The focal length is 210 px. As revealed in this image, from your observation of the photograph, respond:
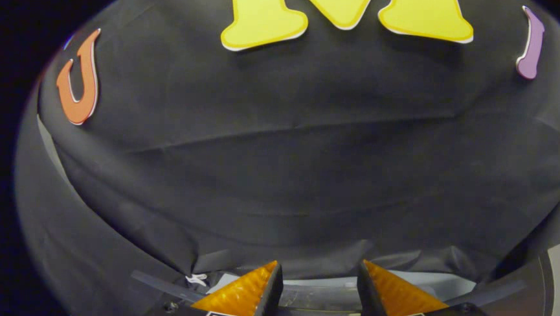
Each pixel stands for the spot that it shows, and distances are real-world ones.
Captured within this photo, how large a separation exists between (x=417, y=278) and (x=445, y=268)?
6.33 inches

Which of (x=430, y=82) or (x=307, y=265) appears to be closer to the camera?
(x=430, y=82)

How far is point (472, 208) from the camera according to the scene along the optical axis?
0.471 m

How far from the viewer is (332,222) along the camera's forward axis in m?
0.577

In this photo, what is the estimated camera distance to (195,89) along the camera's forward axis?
12.61 inches

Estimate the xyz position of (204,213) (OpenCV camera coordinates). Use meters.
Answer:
(-0.246, 0.188, 0.604)

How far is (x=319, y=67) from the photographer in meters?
0.277

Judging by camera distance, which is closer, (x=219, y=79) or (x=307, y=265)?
(x=219, y=79)

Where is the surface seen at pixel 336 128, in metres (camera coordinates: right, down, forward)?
(0.096, -0.060, 0.352)

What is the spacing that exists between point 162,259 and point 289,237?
0.681 meters

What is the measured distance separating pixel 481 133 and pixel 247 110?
48.8 cm

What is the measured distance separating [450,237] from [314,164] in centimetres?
77.4

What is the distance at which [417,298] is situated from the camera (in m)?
0.065

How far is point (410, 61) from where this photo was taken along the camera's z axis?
0.784ft

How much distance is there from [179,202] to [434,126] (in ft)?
2.270

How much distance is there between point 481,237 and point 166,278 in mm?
1545

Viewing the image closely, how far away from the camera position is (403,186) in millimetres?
441

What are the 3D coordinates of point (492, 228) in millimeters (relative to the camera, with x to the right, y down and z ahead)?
(824, 294, 440)

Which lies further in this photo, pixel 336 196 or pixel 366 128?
pixel 336 196

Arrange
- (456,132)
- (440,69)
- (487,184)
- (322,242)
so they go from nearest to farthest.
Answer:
(440,69) → (456,132) → (487,184) → (322,242)

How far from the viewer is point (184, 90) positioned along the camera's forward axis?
12.65 inches

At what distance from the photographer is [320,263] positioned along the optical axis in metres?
0.760

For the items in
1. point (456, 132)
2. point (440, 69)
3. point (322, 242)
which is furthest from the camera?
point (322, 242)
